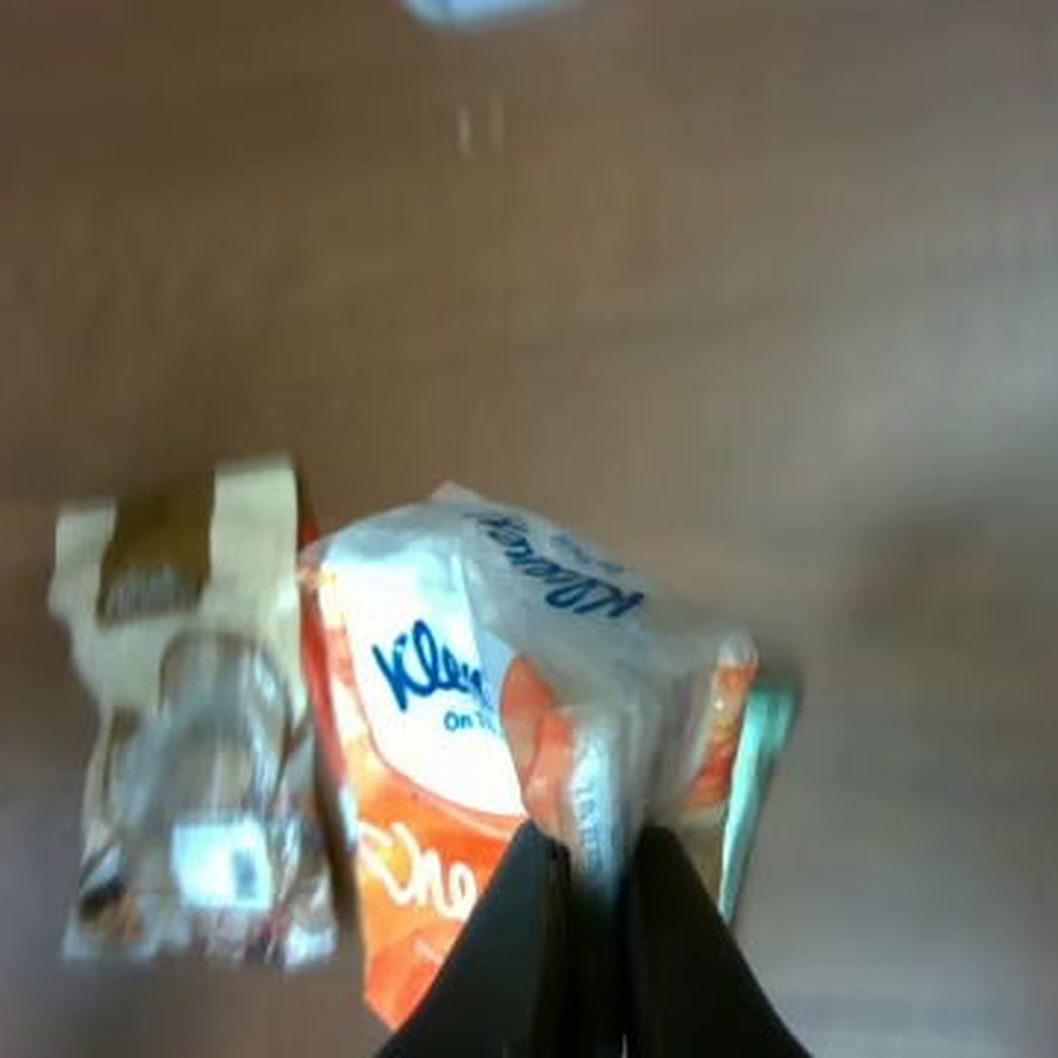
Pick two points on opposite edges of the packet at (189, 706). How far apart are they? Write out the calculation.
Actual span ≈ 21.8 cm
Edges: (180, 490), (200, 951)
Span in the image = √((200 - 180)² + (951 - 490)²) = 461 px
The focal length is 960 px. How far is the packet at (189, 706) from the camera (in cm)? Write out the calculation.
Distance from the camera = focal length · actual span / span in the image = 960 · 21.8 / 461 = 45.4 cm
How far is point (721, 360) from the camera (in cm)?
37.9
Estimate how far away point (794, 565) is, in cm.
37.1
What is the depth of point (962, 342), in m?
0.348
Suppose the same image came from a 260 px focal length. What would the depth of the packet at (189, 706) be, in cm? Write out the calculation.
Distance from the camera = focal length · actual span / span in the image = 260 · 21.8 / 461 = 12.3 cm
